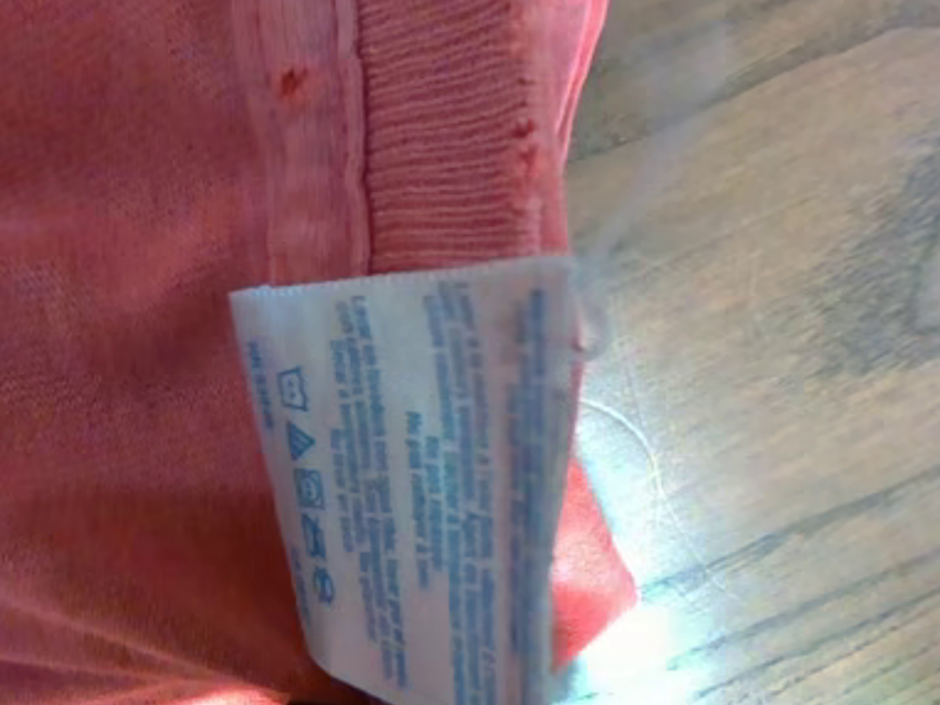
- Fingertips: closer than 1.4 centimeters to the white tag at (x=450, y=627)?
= no
